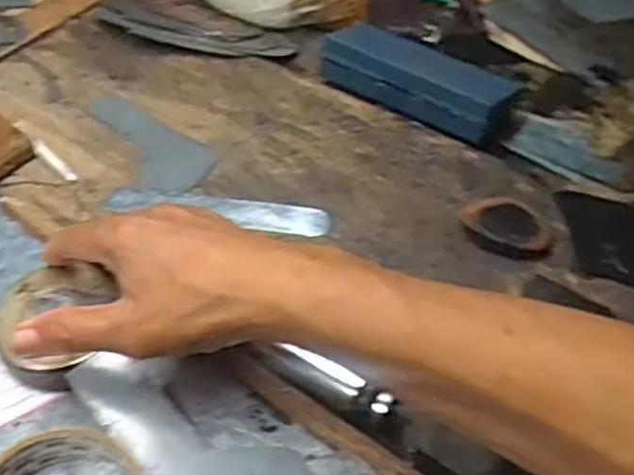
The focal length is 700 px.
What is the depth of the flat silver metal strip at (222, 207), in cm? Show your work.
Endpoints: (109, 196), (330, 224)
Physical span ≈ 15.9 cm
Span in pixels = √((330 − 109)² + (224 − 196)²) = 223 px
Depth = focal length × physical span ÷ span in pixels = 700 × 15.9 ÷ 223 = 49.9 cm
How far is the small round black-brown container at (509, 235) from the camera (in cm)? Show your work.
Endpoints: (459, 211), (555, 242)
Physical span ≈ 6.7 cm
Span in pixels = √((555 − 459)² + (242 − 211)²) = 101 px
Depth = focal length × physical span ÷ span in pixels = 700 × 6.7 ÷ 101 = 46.4 cm
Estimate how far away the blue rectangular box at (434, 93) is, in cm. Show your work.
Endpoints: (322, 44), (508, 120)
Physical span ≈ 16.4 cm
Span in pixels = √((508 − 322)² + (120 − 44)²) = 201 px
Depth = focal length × physical span ÷ span in pixels = 700 × 16.4 ÷ 201 = 57.1 cm
